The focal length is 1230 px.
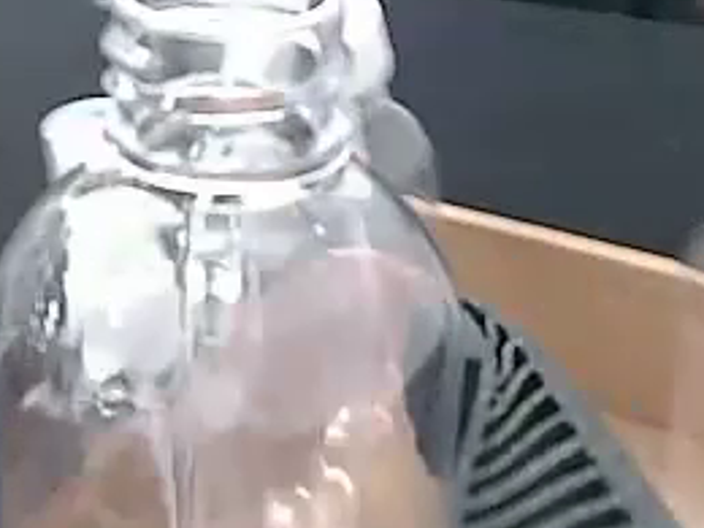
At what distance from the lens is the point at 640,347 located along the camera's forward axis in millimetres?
321

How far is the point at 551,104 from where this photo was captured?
0.428m

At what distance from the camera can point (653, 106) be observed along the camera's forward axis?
1.382 ft

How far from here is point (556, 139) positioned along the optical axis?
1.357 feet

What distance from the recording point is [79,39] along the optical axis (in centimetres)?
49.5

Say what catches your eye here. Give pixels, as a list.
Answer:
- uncapped bottle [217,377]

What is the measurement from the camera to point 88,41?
0.492 m

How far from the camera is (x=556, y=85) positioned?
0.435 meters
